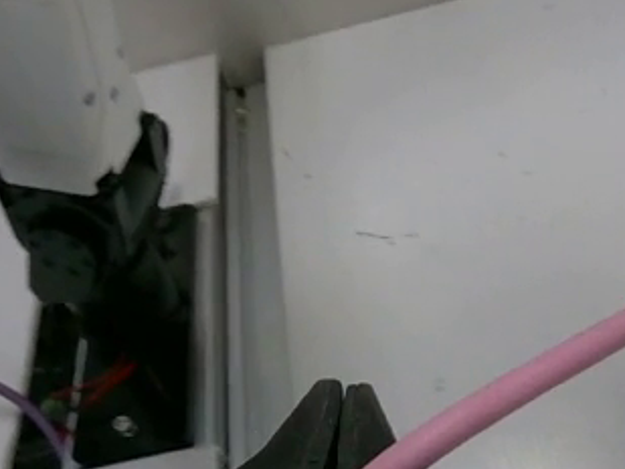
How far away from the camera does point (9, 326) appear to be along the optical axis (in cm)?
54.4

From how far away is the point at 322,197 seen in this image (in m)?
0.561

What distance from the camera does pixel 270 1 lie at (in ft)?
2.264

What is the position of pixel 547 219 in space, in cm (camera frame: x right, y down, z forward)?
(14.8, -0.9, 49.3)

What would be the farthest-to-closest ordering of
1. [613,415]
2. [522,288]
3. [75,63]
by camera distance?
1. [522,288]
2. [613,415]
3. [75,63]

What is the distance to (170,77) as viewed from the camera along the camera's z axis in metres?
0.705

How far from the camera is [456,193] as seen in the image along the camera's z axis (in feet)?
1.740

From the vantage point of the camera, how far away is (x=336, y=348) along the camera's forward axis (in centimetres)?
46.4

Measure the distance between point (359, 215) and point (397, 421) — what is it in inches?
6.52

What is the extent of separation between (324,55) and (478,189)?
0.219 m

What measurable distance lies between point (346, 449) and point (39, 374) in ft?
1.446

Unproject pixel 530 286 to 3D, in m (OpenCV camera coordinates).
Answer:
(0.129, 0.031, 0.460)

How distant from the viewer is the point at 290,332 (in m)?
0.482

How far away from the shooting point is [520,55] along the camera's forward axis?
0.616m

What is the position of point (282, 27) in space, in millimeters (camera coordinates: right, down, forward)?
(-25, -178, 706)

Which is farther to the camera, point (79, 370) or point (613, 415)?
point (79, 370)

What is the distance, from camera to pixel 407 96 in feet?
2.023

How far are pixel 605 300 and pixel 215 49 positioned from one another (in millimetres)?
422

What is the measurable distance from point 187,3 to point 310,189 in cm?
22.2

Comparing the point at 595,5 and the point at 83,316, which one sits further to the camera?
the point at 595,5

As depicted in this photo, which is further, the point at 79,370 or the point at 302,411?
the point at 79,370

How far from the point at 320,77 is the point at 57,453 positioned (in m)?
0.360

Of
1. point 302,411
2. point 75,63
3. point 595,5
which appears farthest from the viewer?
point 595,5
